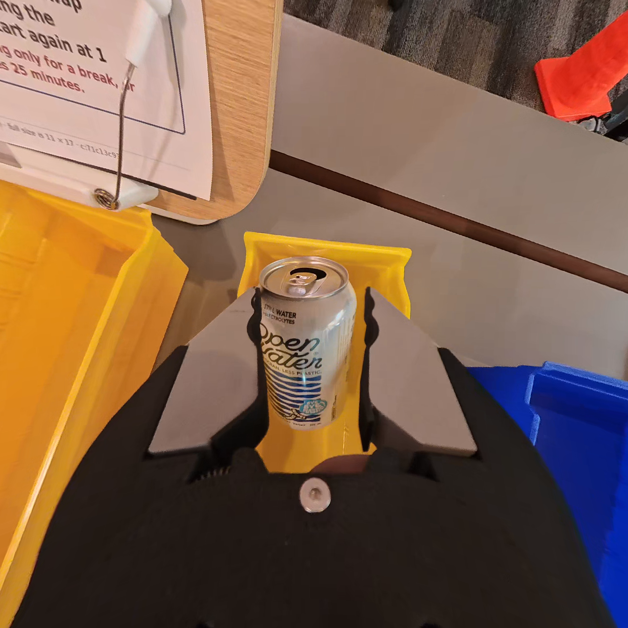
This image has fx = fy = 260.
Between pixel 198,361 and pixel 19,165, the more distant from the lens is pixel 19,165.
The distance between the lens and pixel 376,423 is 7.0 centimeters.
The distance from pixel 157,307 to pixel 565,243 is 42.1 centimeters.
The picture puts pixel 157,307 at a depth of 21.2 centimeters.
